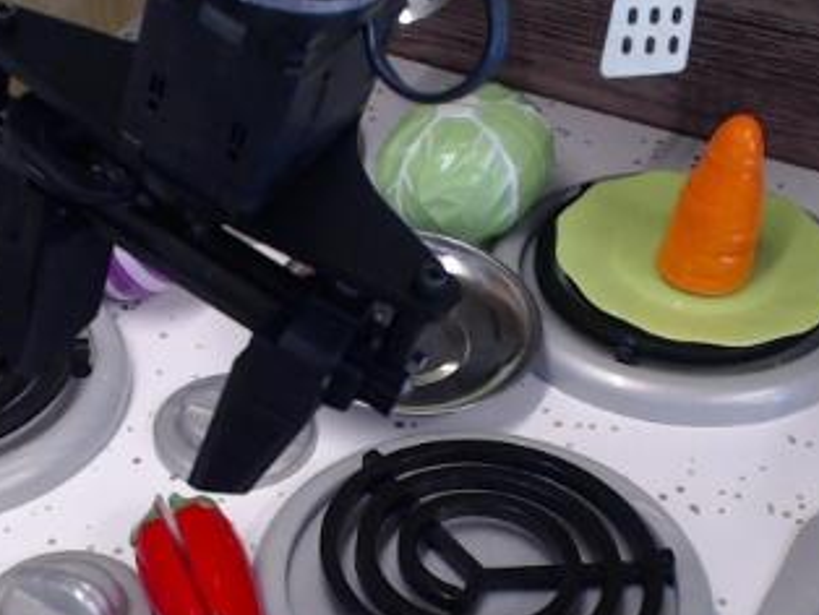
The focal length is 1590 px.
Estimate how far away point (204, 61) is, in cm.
25.6
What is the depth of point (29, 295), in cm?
31.3
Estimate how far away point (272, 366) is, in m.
0.28
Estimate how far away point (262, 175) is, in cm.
26.6
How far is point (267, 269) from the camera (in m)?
0.29
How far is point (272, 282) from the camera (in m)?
0.29
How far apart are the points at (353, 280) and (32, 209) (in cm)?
6.3
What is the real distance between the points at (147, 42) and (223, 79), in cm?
1.5
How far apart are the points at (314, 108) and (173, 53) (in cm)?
2.7
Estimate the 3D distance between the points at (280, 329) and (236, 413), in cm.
2.3
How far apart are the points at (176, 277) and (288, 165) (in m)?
0.03
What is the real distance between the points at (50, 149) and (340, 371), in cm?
6.7
